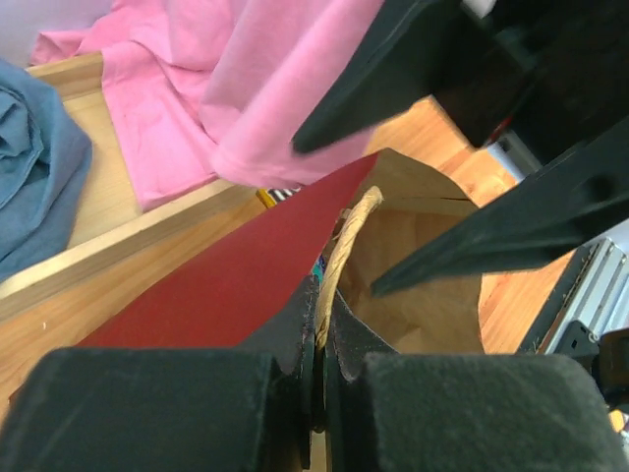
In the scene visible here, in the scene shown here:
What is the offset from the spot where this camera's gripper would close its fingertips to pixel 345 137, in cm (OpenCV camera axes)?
(1.2, -6.6, 3.0)

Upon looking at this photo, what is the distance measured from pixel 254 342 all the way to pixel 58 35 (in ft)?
1.852

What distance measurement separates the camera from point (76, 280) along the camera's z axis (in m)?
0.390

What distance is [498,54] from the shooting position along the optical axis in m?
0.147

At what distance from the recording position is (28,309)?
37.4cm

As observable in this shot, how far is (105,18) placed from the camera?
495mm

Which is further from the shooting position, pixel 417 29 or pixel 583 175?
pixel 417 29

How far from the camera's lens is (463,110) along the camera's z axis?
0.584ft

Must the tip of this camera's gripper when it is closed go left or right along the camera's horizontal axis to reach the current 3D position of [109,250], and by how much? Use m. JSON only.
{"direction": "left", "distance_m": 0.212}

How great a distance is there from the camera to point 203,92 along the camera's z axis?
49.9 centimetres

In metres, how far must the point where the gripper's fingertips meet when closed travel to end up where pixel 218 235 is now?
0.346

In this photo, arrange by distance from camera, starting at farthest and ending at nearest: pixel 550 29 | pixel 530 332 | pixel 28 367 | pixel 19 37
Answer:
pixel 530 332
pixel 19 37
pixel 28 367
pixel 550 29

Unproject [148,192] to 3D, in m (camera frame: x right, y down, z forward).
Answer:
(-0.196, -0.054, 0.437)

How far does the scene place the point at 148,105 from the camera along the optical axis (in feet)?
1.639

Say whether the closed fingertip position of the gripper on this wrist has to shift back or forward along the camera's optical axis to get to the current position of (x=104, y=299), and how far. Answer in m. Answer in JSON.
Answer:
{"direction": "forward", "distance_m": 0.252}

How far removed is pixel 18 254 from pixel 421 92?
1.265 feet

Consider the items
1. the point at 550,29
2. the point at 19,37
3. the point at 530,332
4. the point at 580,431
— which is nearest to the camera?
the point at 580,431

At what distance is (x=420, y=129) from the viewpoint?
2.179 feet

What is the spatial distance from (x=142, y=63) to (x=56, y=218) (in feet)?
0.776

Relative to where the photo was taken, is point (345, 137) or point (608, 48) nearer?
point (608, 48)

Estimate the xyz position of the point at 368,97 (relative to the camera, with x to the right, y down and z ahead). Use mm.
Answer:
(20, -60, 163)

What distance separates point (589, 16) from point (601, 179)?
52mm

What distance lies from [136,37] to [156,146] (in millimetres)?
139

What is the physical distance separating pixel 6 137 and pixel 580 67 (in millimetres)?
428

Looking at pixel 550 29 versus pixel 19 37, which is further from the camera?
pixel 19 37

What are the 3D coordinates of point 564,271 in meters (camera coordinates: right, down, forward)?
(0.410, 0.054, 0.638)

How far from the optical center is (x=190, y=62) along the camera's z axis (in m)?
0.480
